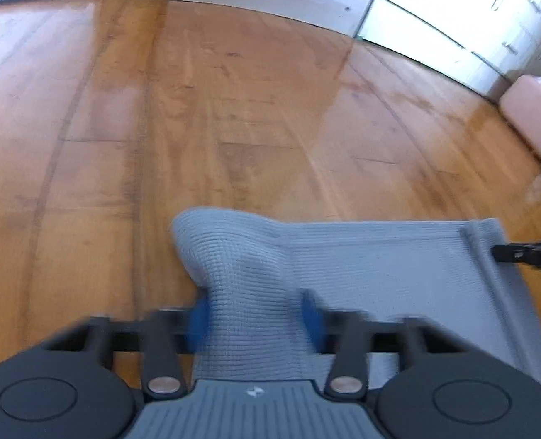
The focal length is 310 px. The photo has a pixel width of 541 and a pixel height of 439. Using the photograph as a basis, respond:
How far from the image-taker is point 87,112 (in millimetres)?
200

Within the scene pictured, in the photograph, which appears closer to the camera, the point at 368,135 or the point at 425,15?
the point at 368,135

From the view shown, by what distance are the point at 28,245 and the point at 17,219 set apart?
0.021 meters

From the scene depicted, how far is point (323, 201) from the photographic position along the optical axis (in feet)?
0.721

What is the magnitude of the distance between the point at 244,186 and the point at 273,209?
0.025m

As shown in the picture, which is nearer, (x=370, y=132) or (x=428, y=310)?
(x=428, y=310)

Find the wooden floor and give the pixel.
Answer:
(125, 133)

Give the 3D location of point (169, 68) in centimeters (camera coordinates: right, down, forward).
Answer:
(-9.8, -15.2, 27.2)

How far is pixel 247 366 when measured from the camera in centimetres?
12.5

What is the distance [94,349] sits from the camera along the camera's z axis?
7.1 centimetres

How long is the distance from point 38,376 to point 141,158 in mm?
160

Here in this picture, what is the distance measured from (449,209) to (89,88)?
359 mm

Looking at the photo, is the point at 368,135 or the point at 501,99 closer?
the point at 368,135

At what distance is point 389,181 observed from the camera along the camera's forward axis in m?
0.267

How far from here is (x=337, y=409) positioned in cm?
5.7

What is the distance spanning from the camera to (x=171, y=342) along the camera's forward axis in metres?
0.082

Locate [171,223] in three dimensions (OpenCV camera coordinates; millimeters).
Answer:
(-52, 2, 160)

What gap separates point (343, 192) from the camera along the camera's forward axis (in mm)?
233
